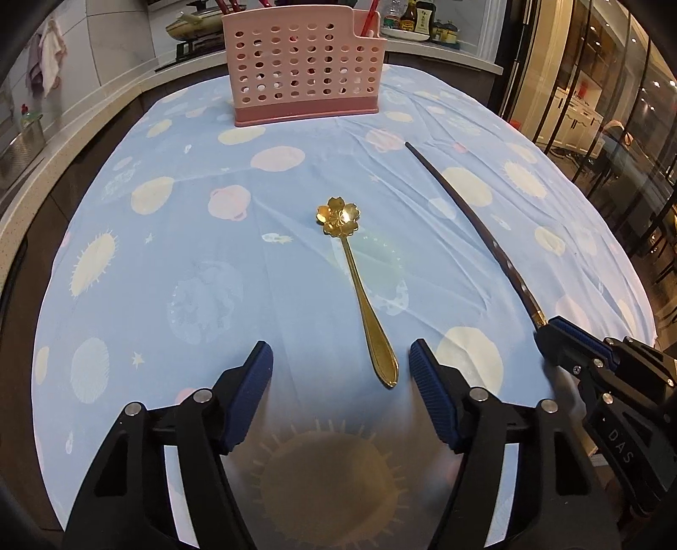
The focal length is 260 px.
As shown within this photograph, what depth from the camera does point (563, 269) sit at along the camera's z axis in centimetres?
15.9

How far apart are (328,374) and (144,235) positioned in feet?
0.57

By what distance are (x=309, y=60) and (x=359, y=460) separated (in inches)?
13.61

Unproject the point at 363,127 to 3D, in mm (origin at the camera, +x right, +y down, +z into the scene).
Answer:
(27, -161, 254)

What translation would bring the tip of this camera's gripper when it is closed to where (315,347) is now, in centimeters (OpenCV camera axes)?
(-1.1, 0.1, -0.6)

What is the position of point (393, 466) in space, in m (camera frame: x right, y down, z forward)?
(0.024, 0.087, 0.093)

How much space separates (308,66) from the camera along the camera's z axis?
0.22 metres

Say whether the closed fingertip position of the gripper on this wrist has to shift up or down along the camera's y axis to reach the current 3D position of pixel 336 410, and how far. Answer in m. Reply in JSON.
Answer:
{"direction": "down", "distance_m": 0.027}

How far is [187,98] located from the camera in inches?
13.73

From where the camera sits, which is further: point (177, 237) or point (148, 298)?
point (177, 237)

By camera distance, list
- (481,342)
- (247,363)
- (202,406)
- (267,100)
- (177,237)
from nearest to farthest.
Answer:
(202,406) → (247,363) → (481,342) → (177,237) → (267,100)

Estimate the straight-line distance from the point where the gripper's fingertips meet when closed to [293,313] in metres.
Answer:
0.03

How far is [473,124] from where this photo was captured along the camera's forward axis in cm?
30.3

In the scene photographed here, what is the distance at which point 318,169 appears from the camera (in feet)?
0.67

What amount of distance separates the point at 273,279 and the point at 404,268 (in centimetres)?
7.7

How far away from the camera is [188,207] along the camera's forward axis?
0.18 meters

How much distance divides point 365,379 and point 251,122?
29.4 cm

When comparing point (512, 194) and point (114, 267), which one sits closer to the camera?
point (114, 267)

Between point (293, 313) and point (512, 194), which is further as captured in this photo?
point (512, 194)

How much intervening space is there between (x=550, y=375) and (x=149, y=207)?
328 mm

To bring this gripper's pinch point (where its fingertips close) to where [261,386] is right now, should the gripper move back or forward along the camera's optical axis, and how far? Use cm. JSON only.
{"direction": "back", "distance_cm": 3.2}

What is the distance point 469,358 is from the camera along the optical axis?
12.2cm

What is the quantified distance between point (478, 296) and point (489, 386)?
0.06 m

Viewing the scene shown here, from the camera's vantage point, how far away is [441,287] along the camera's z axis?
14.6 centimetres

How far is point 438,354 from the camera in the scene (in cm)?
12.4

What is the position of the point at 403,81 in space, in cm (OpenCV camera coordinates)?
(12.4, -37.6, 39.5)

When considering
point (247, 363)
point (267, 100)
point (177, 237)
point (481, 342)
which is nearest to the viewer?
point (247, 363)
